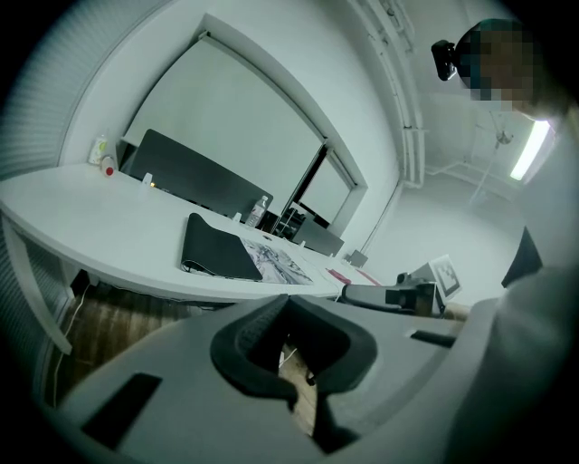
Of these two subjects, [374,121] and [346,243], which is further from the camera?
[346,243]

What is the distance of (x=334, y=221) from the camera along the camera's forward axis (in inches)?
72.63

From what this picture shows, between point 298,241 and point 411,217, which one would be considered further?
point 411,217

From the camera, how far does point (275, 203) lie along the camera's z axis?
1.154 meters

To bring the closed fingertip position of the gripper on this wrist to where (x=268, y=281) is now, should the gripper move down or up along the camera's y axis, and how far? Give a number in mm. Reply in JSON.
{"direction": "down", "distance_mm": 111}

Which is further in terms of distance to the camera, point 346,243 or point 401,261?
point 401,261

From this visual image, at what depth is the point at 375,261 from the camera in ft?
7.935

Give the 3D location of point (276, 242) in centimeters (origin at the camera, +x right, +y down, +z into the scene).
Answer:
(-8.8, 8.2, 90.6)

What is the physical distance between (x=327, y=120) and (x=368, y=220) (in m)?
1.723

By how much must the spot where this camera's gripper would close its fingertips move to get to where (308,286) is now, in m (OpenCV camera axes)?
(0.069, 0.183, 0.433)

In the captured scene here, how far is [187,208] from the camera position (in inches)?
21.57

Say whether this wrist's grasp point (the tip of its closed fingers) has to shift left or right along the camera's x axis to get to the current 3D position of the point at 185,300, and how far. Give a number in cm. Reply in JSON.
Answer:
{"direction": "left", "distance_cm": 22.7}

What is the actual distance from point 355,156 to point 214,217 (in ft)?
4.682

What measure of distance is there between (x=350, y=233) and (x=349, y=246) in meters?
0.280

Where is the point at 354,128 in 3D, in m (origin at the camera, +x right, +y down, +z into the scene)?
(0.636, -1.004, 1.084)

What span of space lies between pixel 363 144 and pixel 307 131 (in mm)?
717

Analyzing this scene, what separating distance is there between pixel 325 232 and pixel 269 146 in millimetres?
930

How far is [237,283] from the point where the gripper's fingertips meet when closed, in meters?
0.275

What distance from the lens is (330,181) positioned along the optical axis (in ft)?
4.909

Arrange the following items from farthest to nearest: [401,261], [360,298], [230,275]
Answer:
[401,261] → [230,275] → [360,298]

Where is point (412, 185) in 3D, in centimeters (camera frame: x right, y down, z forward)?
(254.7, -93.4, 219.7)

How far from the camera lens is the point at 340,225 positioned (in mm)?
1774

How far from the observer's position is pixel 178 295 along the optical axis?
0.216 meters

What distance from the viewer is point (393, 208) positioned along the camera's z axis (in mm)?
2403

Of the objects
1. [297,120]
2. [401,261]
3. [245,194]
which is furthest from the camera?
[401,261]

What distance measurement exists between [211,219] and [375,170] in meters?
2.021

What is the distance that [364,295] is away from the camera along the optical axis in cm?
16.0
